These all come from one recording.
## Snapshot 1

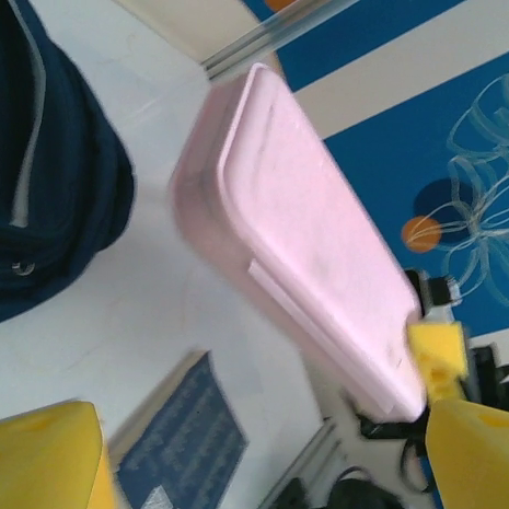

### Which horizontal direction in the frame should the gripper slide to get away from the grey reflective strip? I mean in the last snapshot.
Right.

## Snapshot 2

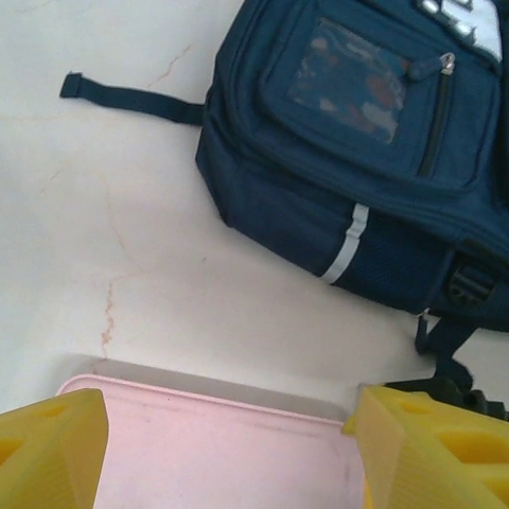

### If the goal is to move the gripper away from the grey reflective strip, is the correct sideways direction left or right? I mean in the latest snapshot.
Left.

